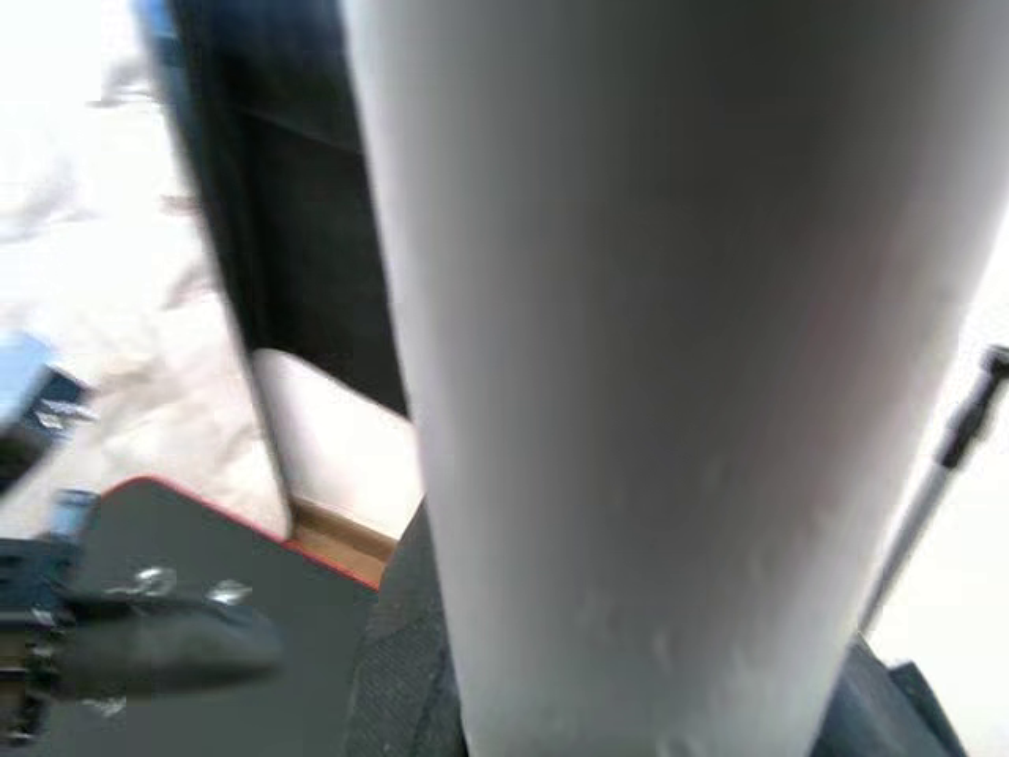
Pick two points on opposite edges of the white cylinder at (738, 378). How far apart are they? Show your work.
Real size ~ 6.1 cm
Edge pixels: (404, 378), (943, 378)
Size in pixels = 943 - 404 = 539 px
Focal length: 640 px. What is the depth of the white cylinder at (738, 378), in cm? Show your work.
Distance = focal length * real size / size in pixels = 640 * 6.1 / 539 = 7.2 cm
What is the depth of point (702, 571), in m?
0.07
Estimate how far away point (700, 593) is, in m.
0.07
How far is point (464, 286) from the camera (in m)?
0.07
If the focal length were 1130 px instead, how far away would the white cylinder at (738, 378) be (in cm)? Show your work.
Distance = focal length * real size / size in pixels = 1130 * 6.1 / 539 = 12.8 cm
